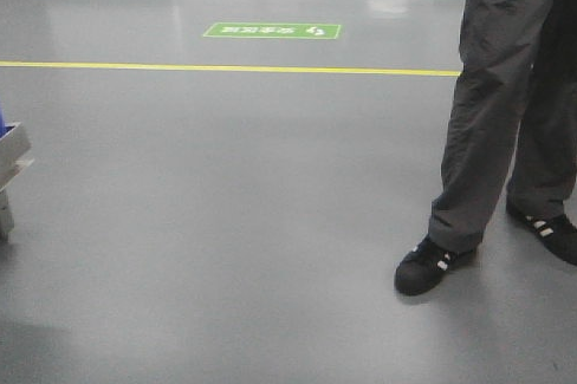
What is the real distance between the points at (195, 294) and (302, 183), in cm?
54.8
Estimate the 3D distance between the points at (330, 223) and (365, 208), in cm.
12.7
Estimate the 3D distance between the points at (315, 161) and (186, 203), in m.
0.451
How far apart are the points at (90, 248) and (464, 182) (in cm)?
99.8
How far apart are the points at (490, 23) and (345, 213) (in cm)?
70.9
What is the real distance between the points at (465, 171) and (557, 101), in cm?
29.8
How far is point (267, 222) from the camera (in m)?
1.656
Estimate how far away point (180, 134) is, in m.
2.131
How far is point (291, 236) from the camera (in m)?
1.578
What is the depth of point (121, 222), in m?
1.631
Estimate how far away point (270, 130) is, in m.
2.157
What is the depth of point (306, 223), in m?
1.632
